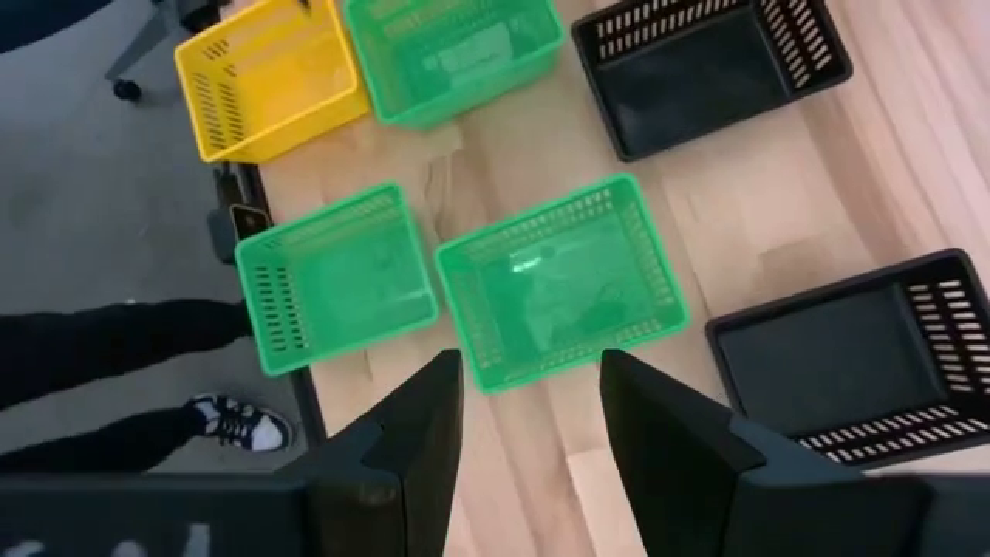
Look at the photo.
<question>Is the green basket at (562, 287) on the gripper's right or left side?</question>
<answer>right</answer>
<question>What's the forward offset of the green basket at (562, 287) from the fingertips along the tool axis (inches)? Number only.</question>
<answer>10.9</answer>
<question>State the lateral offset of the black basket at (696, 62) with respect to the gripper tips. [inches] Number only. Use signs: + is left.</question>
<answer>-6.0</answer>
